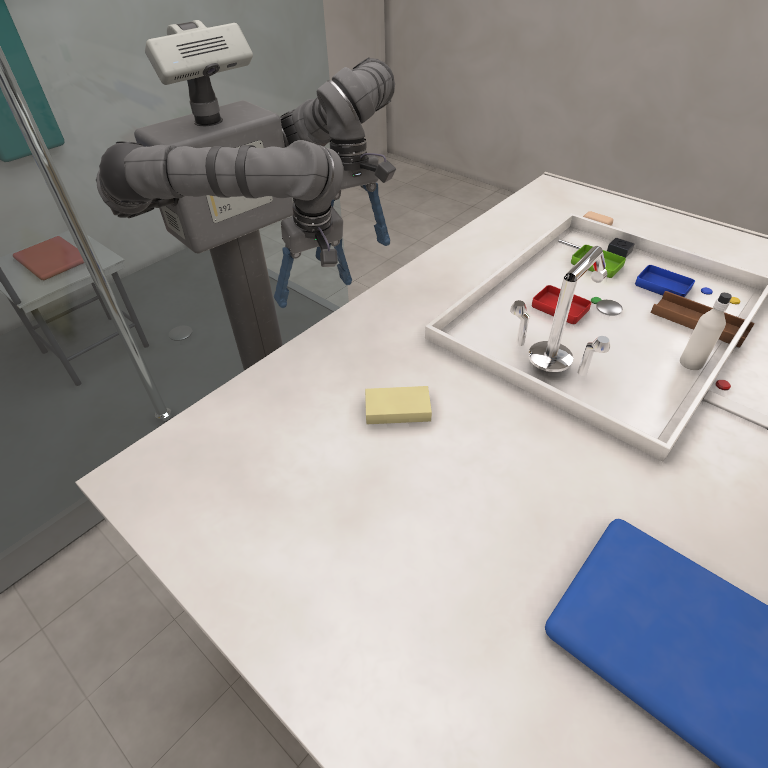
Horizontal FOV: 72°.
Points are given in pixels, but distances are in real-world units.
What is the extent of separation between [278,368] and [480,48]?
3.196m

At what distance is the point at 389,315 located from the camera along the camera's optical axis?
1.415 metres

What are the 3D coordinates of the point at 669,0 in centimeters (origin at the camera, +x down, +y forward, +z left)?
(-194.5, 268.9, -144.8)

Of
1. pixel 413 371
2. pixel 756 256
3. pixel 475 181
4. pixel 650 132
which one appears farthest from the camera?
pixel 475 181

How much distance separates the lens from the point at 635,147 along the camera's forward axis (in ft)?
10.390

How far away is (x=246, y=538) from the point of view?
37.60 inches

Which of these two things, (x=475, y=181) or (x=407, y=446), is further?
(x=475, y=181)

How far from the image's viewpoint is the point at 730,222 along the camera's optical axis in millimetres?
3048

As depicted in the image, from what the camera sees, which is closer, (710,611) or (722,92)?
(710,611)

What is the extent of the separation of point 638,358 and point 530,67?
282.8 cm

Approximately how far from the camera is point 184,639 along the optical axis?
1.682m

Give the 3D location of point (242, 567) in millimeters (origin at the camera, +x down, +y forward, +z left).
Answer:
(317, 916, 244)

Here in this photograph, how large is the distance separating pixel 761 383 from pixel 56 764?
2057mm

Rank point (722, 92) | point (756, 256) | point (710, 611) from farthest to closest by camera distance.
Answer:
point (722, 92) > point (756, 256) > point (710, 611)

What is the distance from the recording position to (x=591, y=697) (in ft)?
2.498

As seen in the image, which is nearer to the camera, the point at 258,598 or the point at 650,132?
the point at 258,598

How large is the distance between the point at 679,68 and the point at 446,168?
172.3 cm

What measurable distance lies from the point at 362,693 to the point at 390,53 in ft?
14.079

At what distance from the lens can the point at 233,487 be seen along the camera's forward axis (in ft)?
3.394

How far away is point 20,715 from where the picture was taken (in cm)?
154.1

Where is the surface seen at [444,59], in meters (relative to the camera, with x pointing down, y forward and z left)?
(-2.248, 3.673, -0.419)

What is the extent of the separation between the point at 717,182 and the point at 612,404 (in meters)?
2.566

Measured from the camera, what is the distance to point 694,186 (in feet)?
10.073
